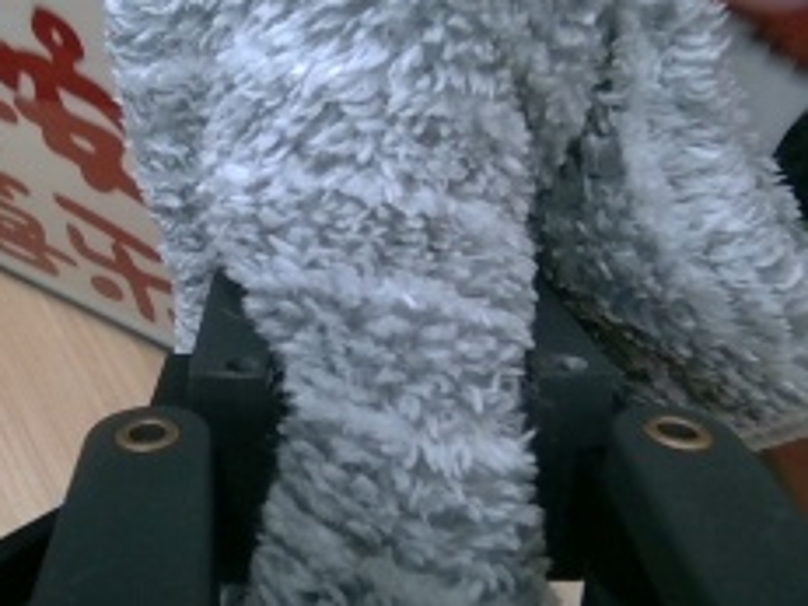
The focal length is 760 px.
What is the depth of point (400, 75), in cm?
7.5
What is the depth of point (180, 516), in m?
0.061
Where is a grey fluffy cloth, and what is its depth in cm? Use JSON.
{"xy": [417, 26], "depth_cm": 7.4}
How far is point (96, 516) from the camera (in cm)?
6.1
